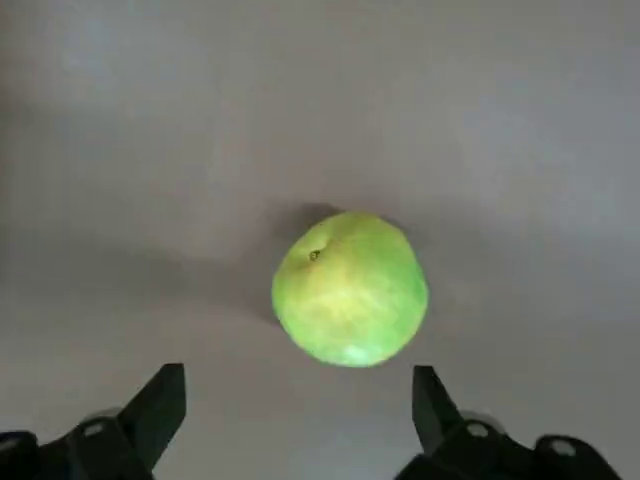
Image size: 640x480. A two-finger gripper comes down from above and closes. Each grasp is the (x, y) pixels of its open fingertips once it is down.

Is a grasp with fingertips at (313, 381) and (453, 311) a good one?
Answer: No

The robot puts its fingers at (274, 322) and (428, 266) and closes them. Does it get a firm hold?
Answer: Yes

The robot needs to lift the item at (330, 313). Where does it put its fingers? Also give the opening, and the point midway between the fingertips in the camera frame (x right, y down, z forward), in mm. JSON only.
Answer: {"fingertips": [[271, 315], [425, 257]], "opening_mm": 90, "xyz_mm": [14, 23, 213]}

